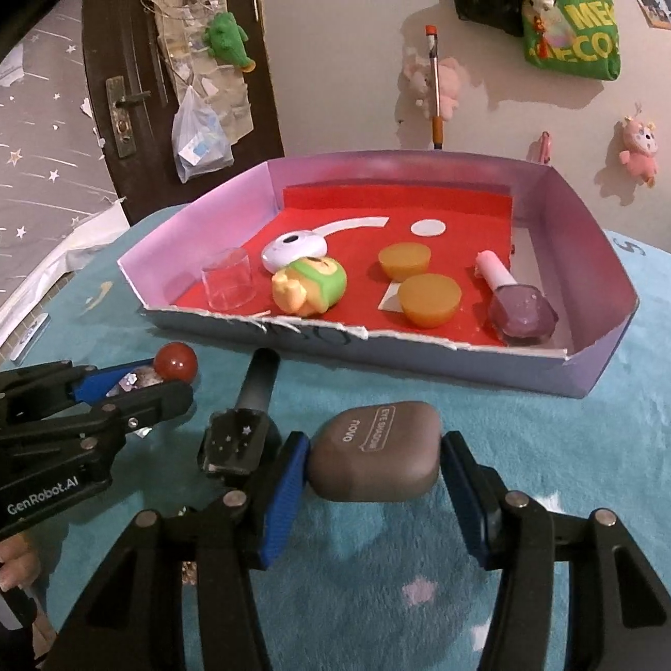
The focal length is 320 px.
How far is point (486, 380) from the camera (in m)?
0.146
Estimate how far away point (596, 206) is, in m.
0.863
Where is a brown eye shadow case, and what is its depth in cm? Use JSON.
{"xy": [373, 451], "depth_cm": 10.5}
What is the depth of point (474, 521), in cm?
7.2
